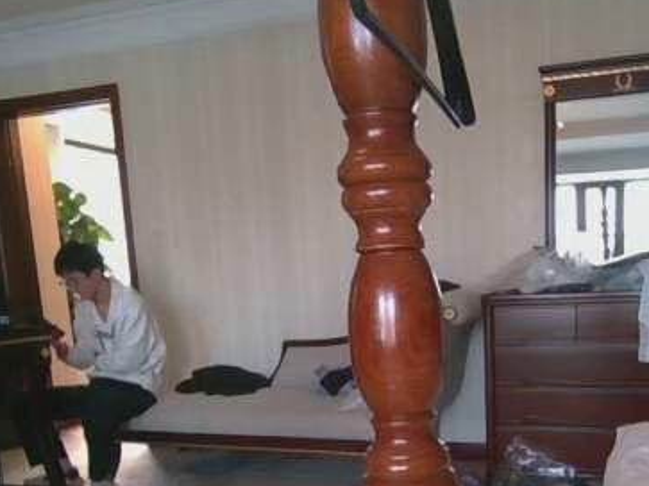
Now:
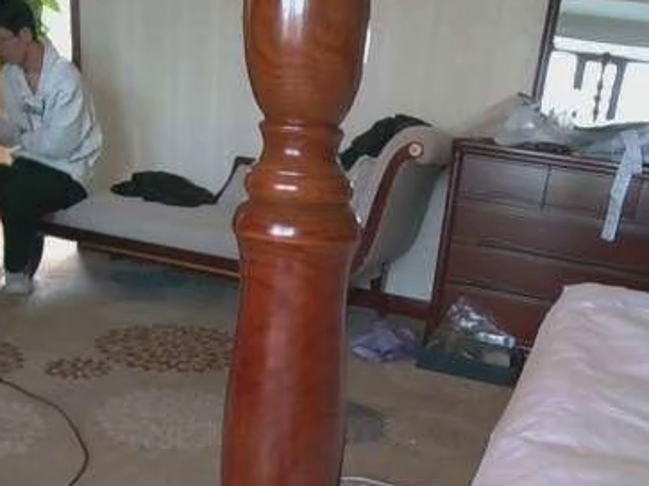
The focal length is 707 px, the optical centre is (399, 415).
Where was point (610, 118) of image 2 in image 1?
[621, 244]
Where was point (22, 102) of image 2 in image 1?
[94, 330]
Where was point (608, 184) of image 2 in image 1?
[634, 311]
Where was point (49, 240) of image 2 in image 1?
[125, 445]
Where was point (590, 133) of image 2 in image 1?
[607, 268]
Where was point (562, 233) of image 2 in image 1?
[600, 362]
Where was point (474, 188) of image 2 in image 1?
[509, 335]
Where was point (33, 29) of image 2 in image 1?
[101, 268]
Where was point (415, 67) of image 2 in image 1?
[434, 237]
